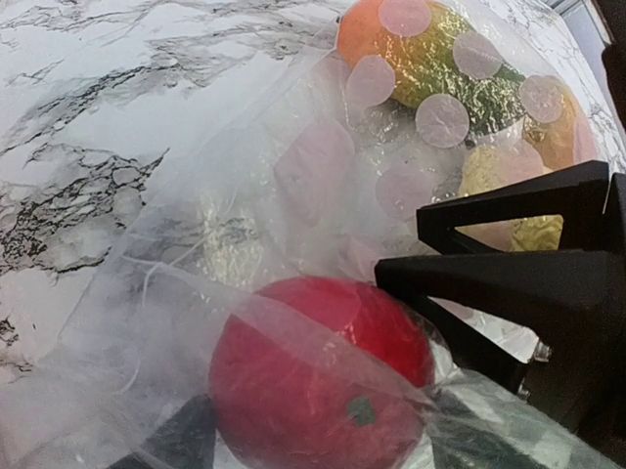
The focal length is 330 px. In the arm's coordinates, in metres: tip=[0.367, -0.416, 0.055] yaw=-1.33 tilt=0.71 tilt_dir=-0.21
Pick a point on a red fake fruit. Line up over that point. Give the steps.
Red fake fruit: pixel (290, 414)
Spot straight below the gripper: (322, 412)
Gap right in the image: about -0.011 m
Gap up in the image: about 0.002 m
Image right, in the arm's axes = (cos(yaw), sin(yaw)) = (cos(-1.33), sin(-1.33)) = (0.238, -0.971)
Image up, in the arm's axes = (-sin(yaw), cos(yaw)) = (0.971, 0.238)
Move = gap right * image right + gap up * image up = -0.011 * (0.238, -0.971) + 0.002 * (0.971, 0.238) = (-0.001, 0.011) m
New position = tip + move = (0.367, -0.416) + (-0.001, 0.011) = (0.366, -0.405) m
Length of the move = sqrt((-0.001)^2 + 0.011^2) = 0.011 m
Lined up to begin with (within 0.02 m)? 0.011 < 0.02, so yes
